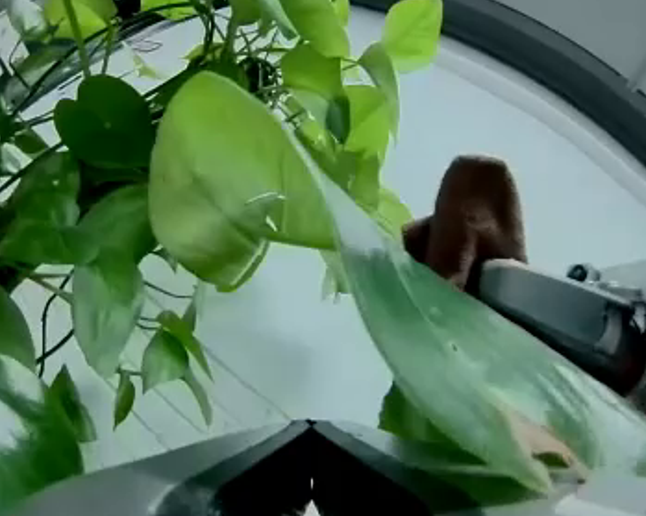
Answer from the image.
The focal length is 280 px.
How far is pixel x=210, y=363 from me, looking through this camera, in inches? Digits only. 18.5
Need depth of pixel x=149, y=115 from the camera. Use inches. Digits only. 9.3
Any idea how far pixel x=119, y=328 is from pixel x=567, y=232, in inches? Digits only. 45.0
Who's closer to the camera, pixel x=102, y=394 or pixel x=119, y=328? pixel x=119, y=328
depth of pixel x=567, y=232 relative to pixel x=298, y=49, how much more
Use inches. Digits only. 19.8
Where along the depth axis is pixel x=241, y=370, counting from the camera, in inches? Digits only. 18.5
